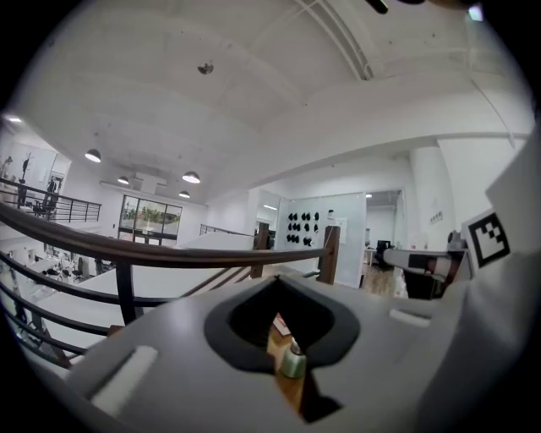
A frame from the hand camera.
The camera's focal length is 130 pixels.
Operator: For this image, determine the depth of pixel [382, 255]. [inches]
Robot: 156.4in
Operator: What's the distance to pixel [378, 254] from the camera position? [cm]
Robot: 411.2cm
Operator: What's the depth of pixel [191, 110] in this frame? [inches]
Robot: 77.6in
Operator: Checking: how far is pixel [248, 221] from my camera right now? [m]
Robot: 3.148m
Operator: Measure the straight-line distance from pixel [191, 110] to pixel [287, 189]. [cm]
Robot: 344.5cm
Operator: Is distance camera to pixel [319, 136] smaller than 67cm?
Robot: No
